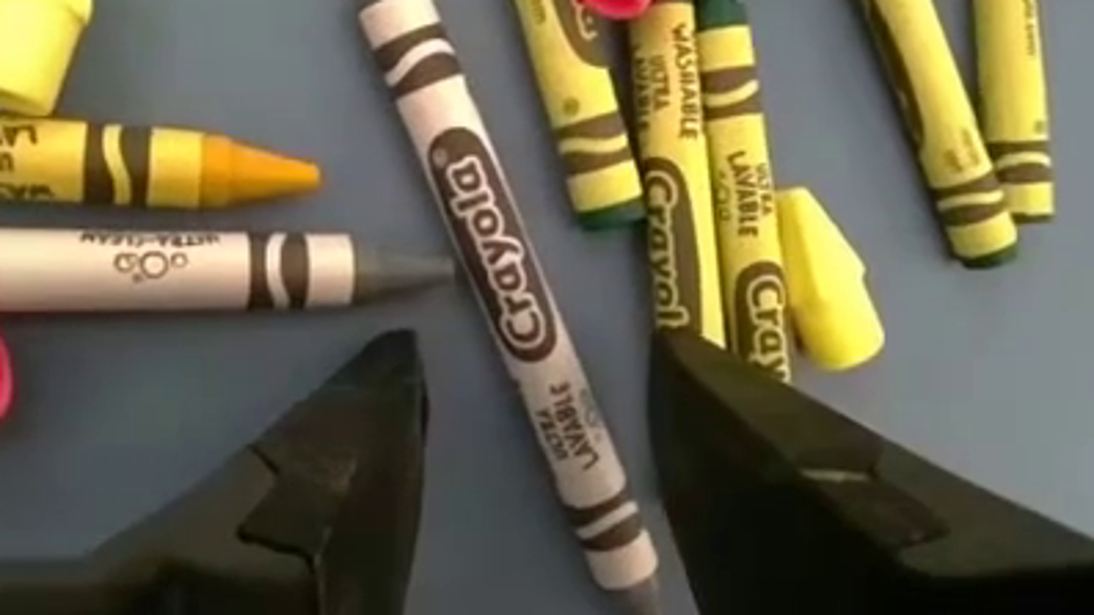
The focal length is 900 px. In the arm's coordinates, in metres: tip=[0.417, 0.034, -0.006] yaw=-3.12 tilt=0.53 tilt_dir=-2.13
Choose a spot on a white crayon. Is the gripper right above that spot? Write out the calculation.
White crayon: at (513, 290)
Spot straight below the gripper: (532, 388)
Offset right in the picture ≈ -0.003 m
Offset up in the picture ≈ 0.012 m
Picture right, in the arm's axes = (cos(yaw), sin(yaw)) = (cos(-3.12), sin(-3.12)) = (-1.000, -0.022)
Picture up, in the arm's axes = (-sin(yaw), cos(yaw)) = (0.022, -1.000)
Move = offset right × picture right + offset up × picture up = -0.003 × (-1.000, -0.022) + 0.012 × (0.022, -1.000) = (0.003, -0.012) m
New position = tip + move = (0.417, 0.034) + (0.003, -0.012) = (0.420, 0.022) m
Length of the move = √(0.003² + (-0.012)²) = 0.012 m
Lined up (within 0.02 m)? 0.012 < 0.02, so yes
